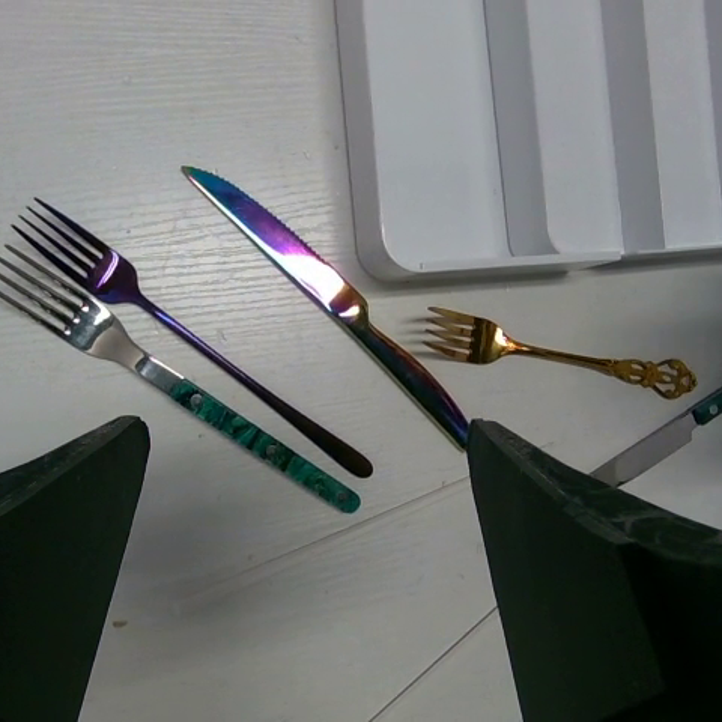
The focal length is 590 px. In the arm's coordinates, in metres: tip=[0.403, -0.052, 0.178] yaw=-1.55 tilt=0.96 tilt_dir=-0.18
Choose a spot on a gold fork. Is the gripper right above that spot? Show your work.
Gold fork: at (473, 339)
Going straight down, the gripper lands at: (234, 413)
Gap right in the image ≈ 0.135 m
Gap up in the image ≈ 0.041 m
Image right, in the arm's axes = (cos(yaw), sin(yaw)) = (cos(-1.55), sin(-1.55)) = (0.021, -1.000)
Image up, in the arm's axes = (-sin(yaw), cos(yaw)) = (1.000, 0.021)
Move = gap right × image right + gap up × image up = 0.135 × (0.021, -1.000) + 0.041 × (1.000, 0.021) = (0.044, -0.134) m
New position = tip + move = (0.403, -0.052) + (0.044, -0.134) = (0.447, -0.186) m
Length of the move = √(0.044² + (-0.134)²) = 0.141 m
Lined up (within 0.02 m)? 0.141 ≥ 0.02, so no
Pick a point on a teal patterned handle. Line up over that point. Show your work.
Teal patterned handle: at (188, 394)
Going straight down, the gripper lands at: (234, 413)
Gap right in the image ≈ -0.023 m
Gap up in the image ≈ 0.009 m
Image right, in the arm's axes = (cos(yaw), sin(yaw)) = (cos(-1.55), sin(-1.55)) = (0.021, -1.000)
Image up, in the arm's axes = (-sin(yaw), cos(yaw)) = (1.000, 0.021)
Move = gap right × image right + gap up × image up = -0.023 × (0.021, -1.000) + 0.009 × (1.000, 0.021) = (0.009, 0.023) m
New position = tip + move = (0.403, -0.052) + (0.009, 0.023) = (0.412, -0.029) m
Length of the move = √(0.009² + 0.023²) = 0.025 m
Already lined up (within 0.02 m)? 0.025 ≥ 0.02, so no
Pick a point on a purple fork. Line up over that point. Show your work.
Purple fork: at (87, 262)
Going straight down, the gripper lands at: (234, 413)
Gap right in the image ≈ -0.071 m
Gap up in the image ≈ 0.074 m
Image right, in the arm's axes = (cos(yaw), sin(yaw)) = (cos(-1.55), sin(-1.55)) = (0.021, -1.000)
Image up, in the arm's axes = (-sin(yaw), cos(yaw)) = (1.000, 0.021)
Move = gap right × image right + gap up × image up = -0.071 × (0.021, -1.000) + 0.074 × (1.000, 0.021) = (0.073, 0.073) m
New position = tip + move = (0.403, -0.052) + (0.073, 0.073) = (0.476, 0.021) m
Length of the move = √(0.073² + 0.073²) = 0.103 m
Already lined up (within 0.02 m)? 0.103 ≥ 0.02, so no
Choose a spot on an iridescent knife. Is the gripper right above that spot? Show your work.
Iridescent knife: at (315, 277)
Going straight down, the gripper lands at: (234, 413)
Gap right in the image ≈ 0.043 m
Gap up in the image ≈ 0.072 m
Image right, in the arm's axes = (cos(yaw), sin(yaw)) = (cos(-1.55), sin(-1.55)) = (0.021, -1.000)
Image up, in the arm's axes = (-sin(yaw), cos(yaw)) = (1.000, 0.021)
Move = gap right × image right + gap up × image up = 0.043 × (0.021, -1.000) + 0.072 × (1.000, 0.021) = (0.073, -0.041) m
New position = tip + move = (0.403, -0.052) + (0.073, -0.041) = (0.476, -0.093) m
Length of the move = √(0.073² + (-0.041)²) = 0.084 m
Lined up (within 0.02 m)? 0.084 ≥ 0.02, so no
